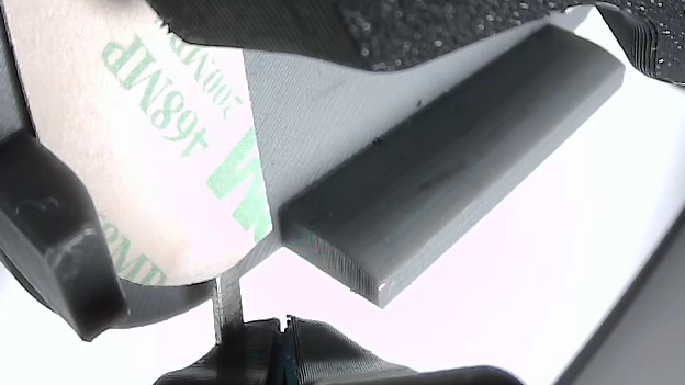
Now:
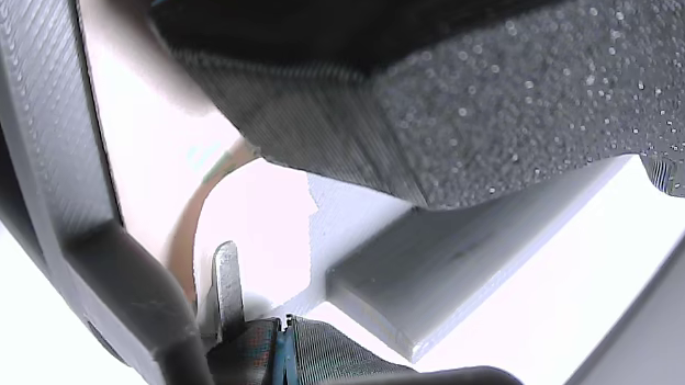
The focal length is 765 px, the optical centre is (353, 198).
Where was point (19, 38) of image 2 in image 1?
out of view
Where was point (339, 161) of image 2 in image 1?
[254, 15]
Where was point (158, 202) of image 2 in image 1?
[72, 108]
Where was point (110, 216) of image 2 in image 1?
[19, 125]
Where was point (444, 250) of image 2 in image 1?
[410, 181]
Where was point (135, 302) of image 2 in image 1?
[33, 201]
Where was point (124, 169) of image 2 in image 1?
[31, 66]
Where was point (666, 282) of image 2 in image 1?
[662, 264]
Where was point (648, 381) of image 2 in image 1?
[650, 365]
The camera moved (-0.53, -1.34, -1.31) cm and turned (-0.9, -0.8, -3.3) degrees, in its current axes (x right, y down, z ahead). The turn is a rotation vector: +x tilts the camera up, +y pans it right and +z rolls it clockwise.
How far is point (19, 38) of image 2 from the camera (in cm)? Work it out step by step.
In image 1: out of view, so can't triangulate
Depth by eye ≈ 6.6 cm
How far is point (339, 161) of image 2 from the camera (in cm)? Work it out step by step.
In image 1: (254, 15)
Lens distortion: too large to triangulate
Depth by eye ≈ 7.6 cm
